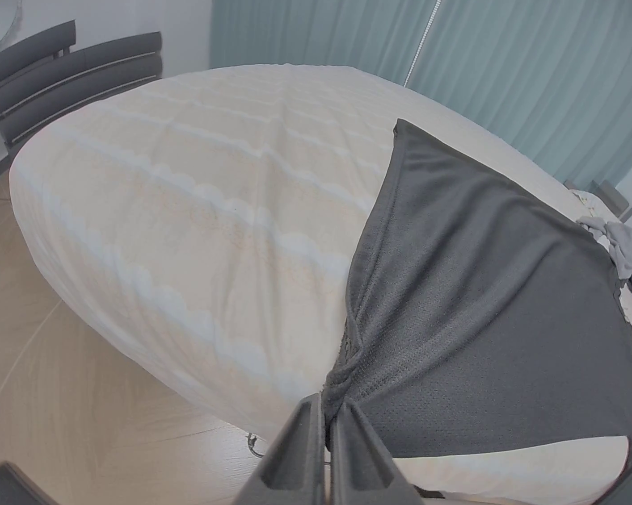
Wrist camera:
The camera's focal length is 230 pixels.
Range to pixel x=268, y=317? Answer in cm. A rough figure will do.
11
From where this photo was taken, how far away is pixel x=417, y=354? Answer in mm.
110
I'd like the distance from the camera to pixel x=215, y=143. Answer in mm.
210
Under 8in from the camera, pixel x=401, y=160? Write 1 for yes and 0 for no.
0
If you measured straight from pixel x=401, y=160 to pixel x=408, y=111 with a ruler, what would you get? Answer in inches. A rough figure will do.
15
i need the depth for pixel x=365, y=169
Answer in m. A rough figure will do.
0.23
